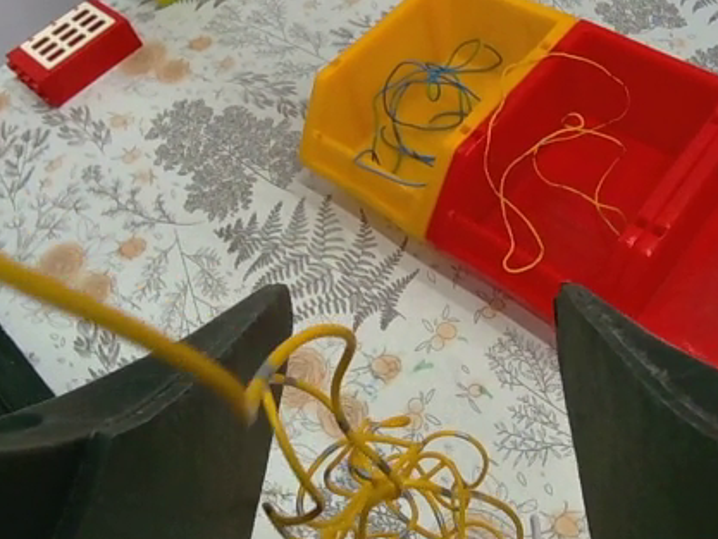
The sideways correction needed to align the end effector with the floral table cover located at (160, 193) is 20.9 centimetres left.
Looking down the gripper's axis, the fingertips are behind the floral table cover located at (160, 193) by 27.0 centimetres.
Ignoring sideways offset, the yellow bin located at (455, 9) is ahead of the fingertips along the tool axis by 37.6 centimetres.
